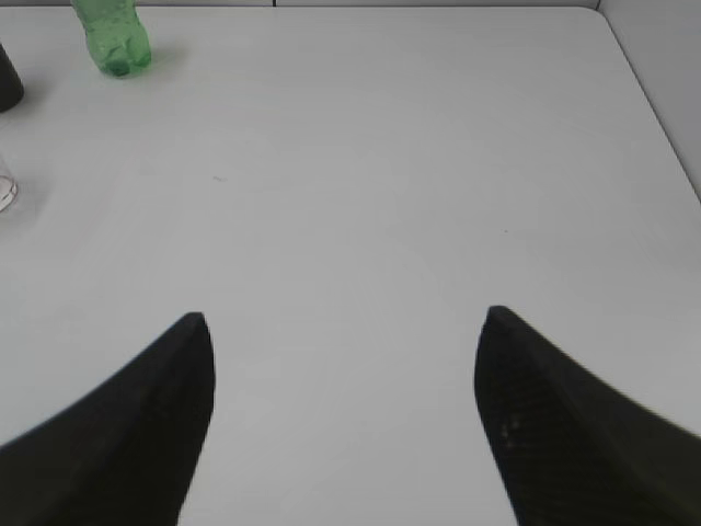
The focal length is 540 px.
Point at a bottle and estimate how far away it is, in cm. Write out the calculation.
Pixel: (115, 33)
Opposite edges: (87, 42), (139, 23)
Apparent size = √((139 − 87)² + (42 − 23)²) = 55 px
Physical size ≈ 5.2 cm
Distance from the camera = focal length × physical size ÷ apparent size = 540 × 5.2 ÷ 55 = 51.1 cm
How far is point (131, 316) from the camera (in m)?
0.385
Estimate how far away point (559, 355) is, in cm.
9.8
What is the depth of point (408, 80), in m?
0.546
